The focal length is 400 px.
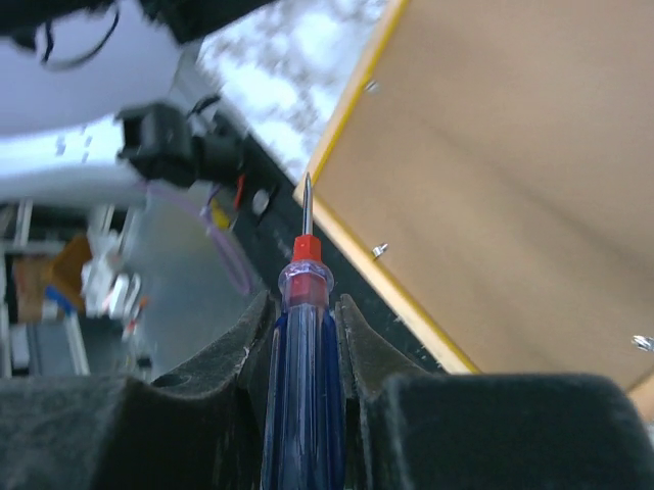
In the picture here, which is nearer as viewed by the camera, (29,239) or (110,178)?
(110,178)

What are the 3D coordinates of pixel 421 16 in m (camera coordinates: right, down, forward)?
(0.076, -0.193, 0.331)

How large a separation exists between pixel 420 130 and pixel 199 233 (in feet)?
1.384

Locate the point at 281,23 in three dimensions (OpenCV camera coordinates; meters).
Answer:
(-0.060, -0.277, 0.490)

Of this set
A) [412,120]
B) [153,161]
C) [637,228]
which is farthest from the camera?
[153,161]

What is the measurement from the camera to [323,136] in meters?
0.405

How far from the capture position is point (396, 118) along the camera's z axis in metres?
0.348

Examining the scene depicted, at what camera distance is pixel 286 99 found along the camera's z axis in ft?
1.575

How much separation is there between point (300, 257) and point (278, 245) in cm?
33.4

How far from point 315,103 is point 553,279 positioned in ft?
0.998

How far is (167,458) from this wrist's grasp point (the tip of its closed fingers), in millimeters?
113

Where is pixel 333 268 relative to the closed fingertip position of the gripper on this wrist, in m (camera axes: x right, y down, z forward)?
(0.009, 0.002, 0.269)

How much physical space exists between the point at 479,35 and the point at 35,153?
0.454 meters

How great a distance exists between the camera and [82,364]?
194.4cm

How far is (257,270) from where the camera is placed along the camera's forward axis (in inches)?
20.35

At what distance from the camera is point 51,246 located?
7.352 feet

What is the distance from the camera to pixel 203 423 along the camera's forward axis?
4.5 centimetres

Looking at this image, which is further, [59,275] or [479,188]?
[59,275]

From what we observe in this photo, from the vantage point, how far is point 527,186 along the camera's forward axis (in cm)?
26.9

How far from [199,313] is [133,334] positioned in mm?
317

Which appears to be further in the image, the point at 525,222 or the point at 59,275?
the point at 59,275

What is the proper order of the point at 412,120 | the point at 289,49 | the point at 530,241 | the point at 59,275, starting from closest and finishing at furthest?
1. the point at 530,241
2. the point at 412,120
3. the point at 289,49
4. the point at 59,275

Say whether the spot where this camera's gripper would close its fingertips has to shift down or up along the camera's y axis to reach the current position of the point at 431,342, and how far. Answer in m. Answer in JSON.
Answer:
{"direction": "down", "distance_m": 0.054}

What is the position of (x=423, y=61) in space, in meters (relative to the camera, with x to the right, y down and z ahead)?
(0.077, -0.154, 0.330)

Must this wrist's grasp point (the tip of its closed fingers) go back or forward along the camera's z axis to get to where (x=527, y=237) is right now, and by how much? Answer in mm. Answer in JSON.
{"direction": "forward", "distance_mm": 120}

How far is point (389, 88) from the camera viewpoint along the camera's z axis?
35.4 cm

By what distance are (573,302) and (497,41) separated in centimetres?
18.9
